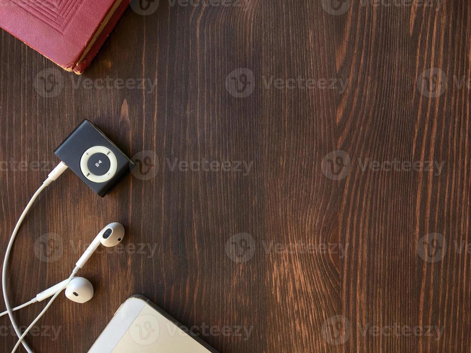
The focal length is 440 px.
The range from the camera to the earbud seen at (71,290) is 27.0 cm.
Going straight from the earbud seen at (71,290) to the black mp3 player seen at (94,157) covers 8.2 cm.
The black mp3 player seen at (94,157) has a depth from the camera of 27.2 cm.
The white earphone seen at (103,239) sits 26.8 cm from the camera.
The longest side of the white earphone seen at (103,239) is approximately 3.7 cm.
